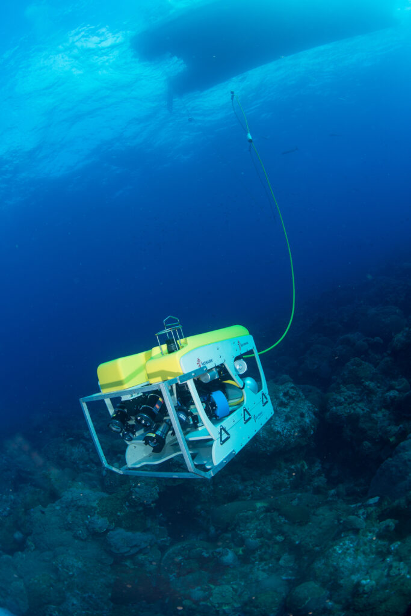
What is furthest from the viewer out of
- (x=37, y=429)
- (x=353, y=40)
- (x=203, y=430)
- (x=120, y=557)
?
(x=353, y=40)

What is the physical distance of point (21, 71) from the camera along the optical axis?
61.9ft

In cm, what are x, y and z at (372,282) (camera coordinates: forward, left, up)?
(2188, -1108, 169)

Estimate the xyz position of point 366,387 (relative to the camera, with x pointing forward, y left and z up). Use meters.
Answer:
(7.68, -3.75, -1.84)

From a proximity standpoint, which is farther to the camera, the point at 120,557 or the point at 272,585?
the point at 120,557

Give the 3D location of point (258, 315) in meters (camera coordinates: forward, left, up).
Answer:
(38.16, -6.12, -0.87)

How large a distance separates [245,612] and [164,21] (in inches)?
1077

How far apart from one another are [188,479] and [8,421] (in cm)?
3668

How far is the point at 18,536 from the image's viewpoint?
8.37m

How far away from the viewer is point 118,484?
824 cm

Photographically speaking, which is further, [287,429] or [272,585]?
[287,429]

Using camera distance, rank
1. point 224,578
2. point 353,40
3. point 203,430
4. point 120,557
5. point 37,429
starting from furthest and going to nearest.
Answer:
point 353,40
point 37,429
point 120,557
point 224,578
point 203,430

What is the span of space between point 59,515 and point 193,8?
26.7 metres

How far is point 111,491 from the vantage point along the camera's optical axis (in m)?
8.21

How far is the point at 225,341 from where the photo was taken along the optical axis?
16.1 feet

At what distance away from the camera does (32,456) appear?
13.3 metres

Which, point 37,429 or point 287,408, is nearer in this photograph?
point 287,408

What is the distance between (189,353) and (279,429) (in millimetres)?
3829

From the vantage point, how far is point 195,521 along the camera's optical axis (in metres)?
6.84

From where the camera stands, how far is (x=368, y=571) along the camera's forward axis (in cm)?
384

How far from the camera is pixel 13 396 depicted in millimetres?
59125

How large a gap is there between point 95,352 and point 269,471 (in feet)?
217

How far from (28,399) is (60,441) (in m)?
53.2
